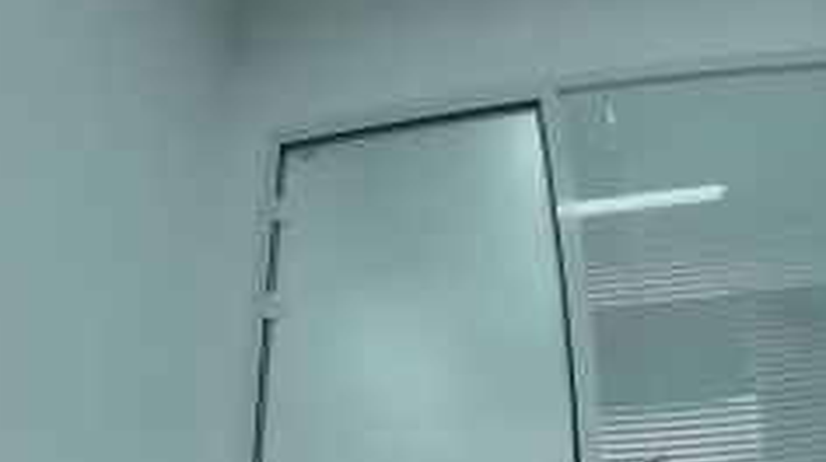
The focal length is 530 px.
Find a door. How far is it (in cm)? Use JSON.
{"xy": [414, 362], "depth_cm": 140.4}
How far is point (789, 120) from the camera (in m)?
1.222
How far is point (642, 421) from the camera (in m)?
1.145
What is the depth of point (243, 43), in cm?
206.5
